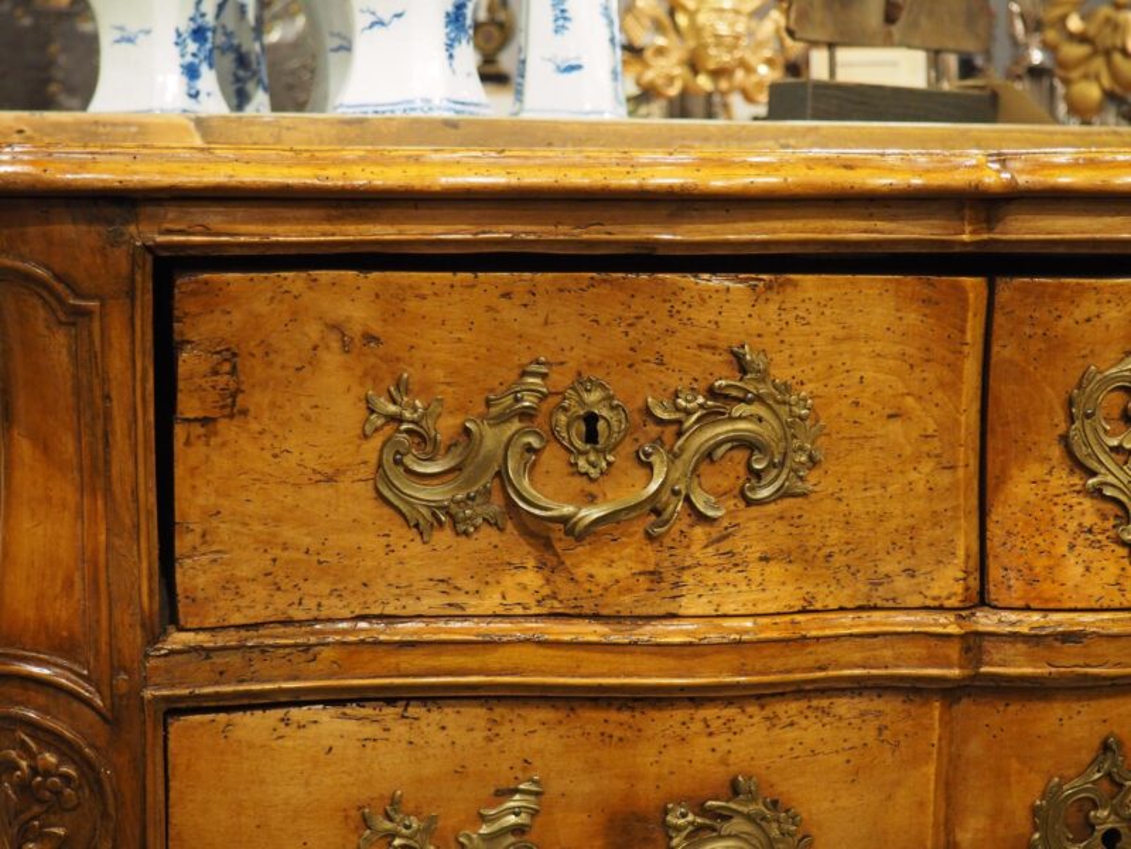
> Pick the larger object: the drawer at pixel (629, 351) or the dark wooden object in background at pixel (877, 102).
The drawer is bigger.
